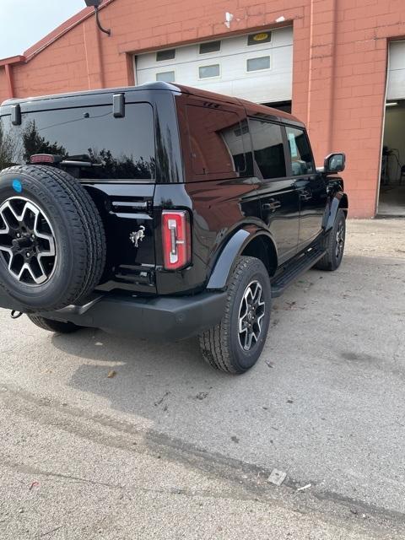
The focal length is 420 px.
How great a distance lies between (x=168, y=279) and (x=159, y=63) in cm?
944

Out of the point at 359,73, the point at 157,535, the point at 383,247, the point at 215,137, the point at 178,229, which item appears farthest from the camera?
the point at 359,73

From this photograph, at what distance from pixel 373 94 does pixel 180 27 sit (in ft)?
15.0

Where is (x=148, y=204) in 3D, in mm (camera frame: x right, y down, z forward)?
(-311, -374, 2406)

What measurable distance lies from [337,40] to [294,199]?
6423 mm

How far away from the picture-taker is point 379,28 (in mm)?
8258

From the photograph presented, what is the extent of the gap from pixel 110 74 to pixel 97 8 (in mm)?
1483

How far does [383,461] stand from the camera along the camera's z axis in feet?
7.27

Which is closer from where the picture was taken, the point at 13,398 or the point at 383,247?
the point at 13,398

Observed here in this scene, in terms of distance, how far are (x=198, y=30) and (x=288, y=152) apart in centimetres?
693

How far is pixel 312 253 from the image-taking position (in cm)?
501

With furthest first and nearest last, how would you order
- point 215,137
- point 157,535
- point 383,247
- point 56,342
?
1. point 383,247
2. point 56,342
3. point 215,137
4. point 157,535

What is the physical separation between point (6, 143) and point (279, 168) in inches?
89.5

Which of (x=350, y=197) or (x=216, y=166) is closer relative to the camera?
(x=216, y=166)

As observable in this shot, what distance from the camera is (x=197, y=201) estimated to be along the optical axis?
247 centimetres

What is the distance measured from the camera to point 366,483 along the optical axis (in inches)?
81.4

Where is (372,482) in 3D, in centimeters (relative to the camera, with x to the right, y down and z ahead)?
(84, 105, 207)

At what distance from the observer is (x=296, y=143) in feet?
14.6

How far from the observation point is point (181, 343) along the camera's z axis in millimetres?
3650

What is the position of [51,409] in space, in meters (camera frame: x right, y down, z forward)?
(-0.99, 0.92, 2.76)

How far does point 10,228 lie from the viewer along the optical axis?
2439 millimetres

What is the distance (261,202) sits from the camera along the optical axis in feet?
10.8

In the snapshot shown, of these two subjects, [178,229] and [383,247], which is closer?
[178,229]
